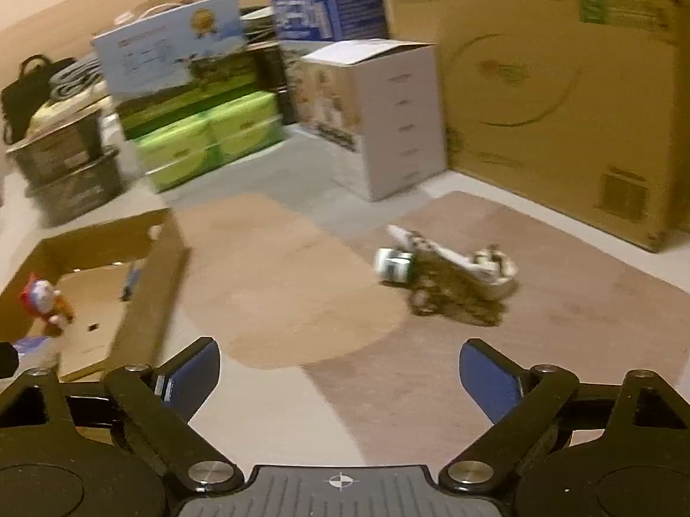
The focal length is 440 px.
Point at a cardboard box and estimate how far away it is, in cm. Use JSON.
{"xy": [375, 95], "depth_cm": 50.7}
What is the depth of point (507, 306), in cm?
37.6
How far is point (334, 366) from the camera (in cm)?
35.9
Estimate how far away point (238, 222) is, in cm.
59.1
